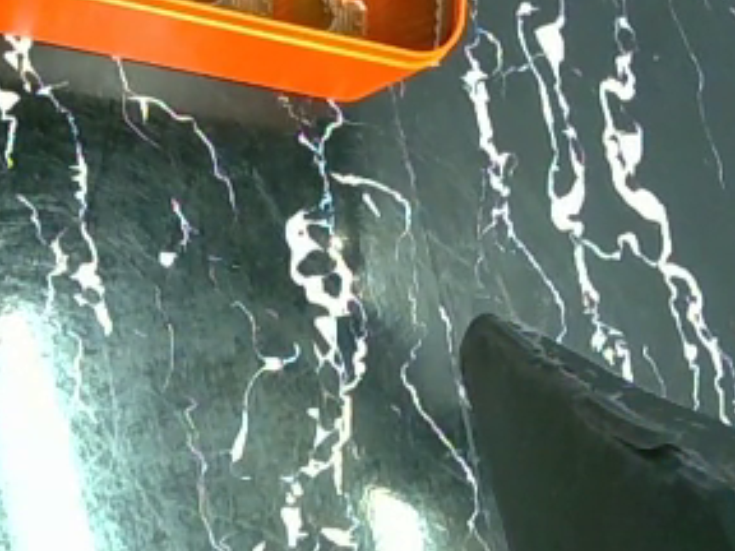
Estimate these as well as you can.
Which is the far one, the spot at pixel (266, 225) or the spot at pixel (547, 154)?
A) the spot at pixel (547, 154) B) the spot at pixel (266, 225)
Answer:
A
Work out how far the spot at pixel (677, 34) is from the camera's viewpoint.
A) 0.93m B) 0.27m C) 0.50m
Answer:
C
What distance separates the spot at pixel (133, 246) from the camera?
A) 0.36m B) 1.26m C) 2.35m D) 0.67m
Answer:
A
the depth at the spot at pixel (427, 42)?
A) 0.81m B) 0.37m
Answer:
B
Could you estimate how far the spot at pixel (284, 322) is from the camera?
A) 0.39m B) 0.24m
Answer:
A
